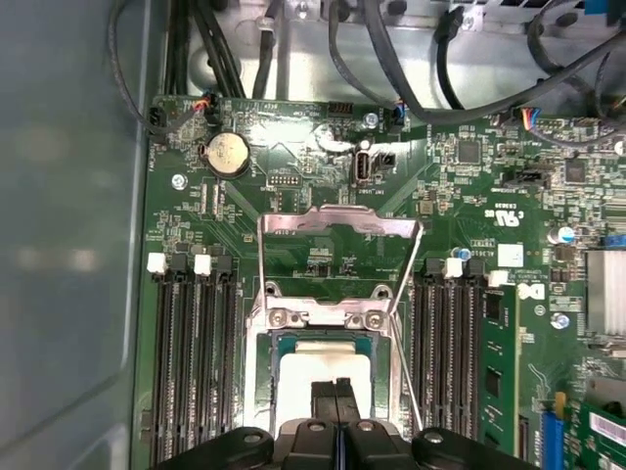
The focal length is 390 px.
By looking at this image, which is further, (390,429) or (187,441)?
(187,441)

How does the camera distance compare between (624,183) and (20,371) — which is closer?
(20,371)

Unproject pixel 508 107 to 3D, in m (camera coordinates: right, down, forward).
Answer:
(0.100, -0.067, 0.195)

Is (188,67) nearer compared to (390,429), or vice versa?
(390,429)

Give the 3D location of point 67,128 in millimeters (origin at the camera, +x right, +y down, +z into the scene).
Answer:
(-79, -36, 125)

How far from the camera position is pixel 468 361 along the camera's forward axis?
0.620 ft

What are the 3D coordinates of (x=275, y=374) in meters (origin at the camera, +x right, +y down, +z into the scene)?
(-0.017, 0.064, 0.184)

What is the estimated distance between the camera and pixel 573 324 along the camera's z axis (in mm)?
198

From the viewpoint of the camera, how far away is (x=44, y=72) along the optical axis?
0.366ft

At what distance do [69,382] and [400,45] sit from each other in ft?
0.73

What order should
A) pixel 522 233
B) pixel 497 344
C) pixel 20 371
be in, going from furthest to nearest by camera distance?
1. pixel 522 233
2. pixel 497 344
3. pixel 20 371

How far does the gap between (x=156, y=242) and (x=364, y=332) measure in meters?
0.11

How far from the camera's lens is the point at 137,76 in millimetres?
182

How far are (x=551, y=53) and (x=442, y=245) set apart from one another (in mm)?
134

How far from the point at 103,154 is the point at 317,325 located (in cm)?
11.8

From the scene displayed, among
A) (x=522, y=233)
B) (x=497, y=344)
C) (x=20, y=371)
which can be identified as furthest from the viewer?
(x=522, y=233)

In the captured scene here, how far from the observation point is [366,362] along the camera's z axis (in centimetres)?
18.3

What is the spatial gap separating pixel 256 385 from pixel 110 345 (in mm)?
68

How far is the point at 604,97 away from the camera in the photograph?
20.7 centimetres

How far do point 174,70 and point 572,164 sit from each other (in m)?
0.22

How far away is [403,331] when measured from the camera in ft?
0.63

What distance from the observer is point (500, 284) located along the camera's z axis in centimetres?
17.6

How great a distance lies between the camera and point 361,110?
0.652ft
